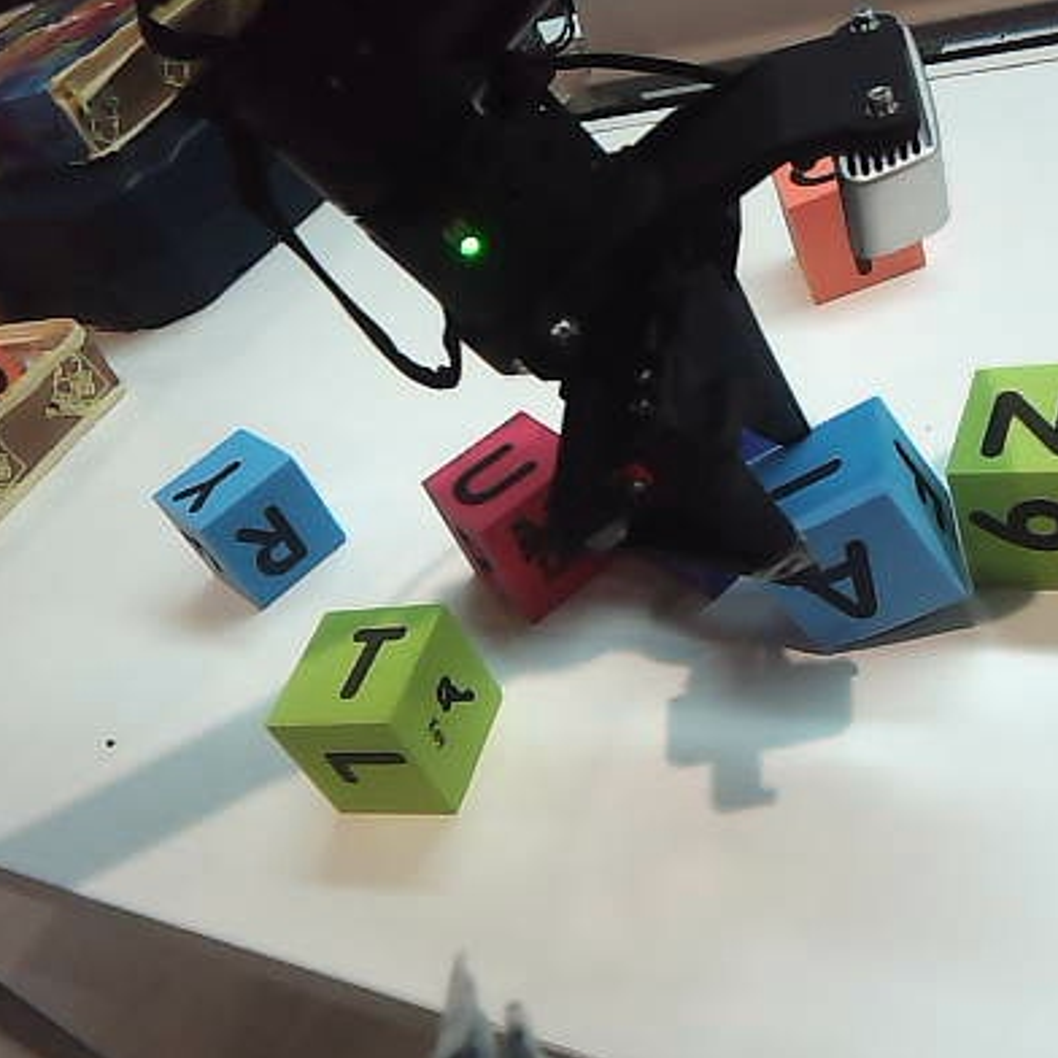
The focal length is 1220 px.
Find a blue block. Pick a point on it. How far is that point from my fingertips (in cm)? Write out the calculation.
Where the fingertips would meet: at (491, 1045), depth ≈ 9.6 cm
Blue block: at (246, 506), depth ≈ 52.1 cm
Ahead = object depth − fingertip depth = 52.1 − 9.6 = 42.5 cm
Right of the fingertips ≈ -14.3 cm
Down from the fingertips ≈ -6.3 cm
Distance = √(ahead² + right² + down²) = √(42.5² + (-14.3)² + (-6.3)²) = 45.3 cm
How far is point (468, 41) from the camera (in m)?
0.27
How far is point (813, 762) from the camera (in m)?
0.38
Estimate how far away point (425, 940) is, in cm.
38.1
